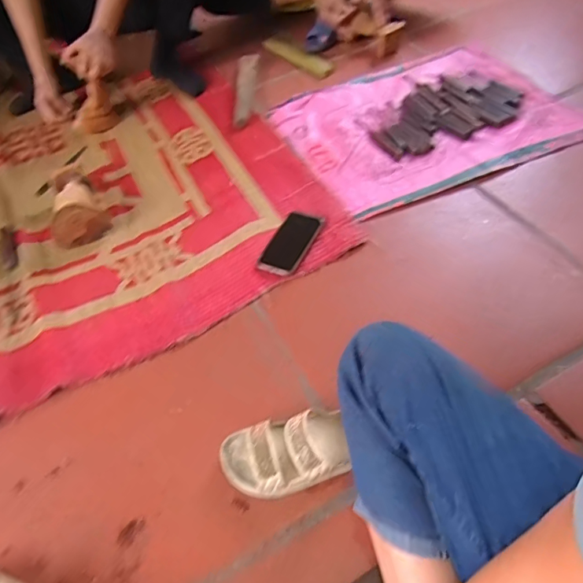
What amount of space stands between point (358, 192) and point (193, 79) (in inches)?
29.29

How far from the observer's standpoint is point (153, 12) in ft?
4.106

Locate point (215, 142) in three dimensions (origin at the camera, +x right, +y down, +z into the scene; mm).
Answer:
(-179, -348, 1110)

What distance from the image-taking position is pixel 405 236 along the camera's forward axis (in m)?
0.872

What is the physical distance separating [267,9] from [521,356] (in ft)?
3.690

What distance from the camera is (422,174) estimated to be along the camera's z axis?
3.255 ft

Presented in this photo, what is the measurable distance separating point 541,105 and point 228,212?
0.741m

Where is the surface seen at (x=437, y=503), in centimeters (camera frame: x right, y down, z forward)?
(13.1, 19.0, 43.1)

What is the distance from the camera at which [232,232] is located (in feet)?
3.078

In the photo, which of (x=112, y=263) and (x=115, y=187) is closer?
(x=112, y=263)

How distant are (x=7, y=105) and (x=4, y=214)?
52.0cm

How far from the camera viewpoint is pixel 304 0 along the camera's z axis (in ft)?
4.279

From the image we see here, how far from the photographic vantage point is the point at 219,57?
138.0 cm

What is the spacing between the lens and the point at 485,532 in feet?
1.339

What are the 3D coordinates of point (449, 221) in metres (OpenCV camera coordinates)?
(0.294, -0.131, 0.890)

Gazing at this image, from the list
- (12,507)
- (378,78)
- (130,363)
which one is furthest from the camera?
(378,78)

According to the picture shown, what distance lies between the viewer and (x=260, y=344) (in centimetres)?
78.2

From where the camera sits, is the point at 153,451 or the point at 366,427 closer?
the point at 366,427

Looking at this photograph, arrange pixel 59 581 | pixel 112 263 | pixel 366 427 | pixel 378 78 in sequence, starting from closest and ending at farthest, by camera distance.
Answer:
pixel 366 427
pixel 59 581
pixel 112 263
pixel 378 78

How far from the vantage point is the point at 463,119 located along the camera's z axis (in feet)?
3.493

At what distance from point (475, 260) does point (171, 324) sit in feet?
1.778

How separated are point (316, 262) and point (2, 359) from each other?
0.545 m

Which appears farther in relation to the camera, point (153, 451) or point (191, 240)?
point (191, 240)
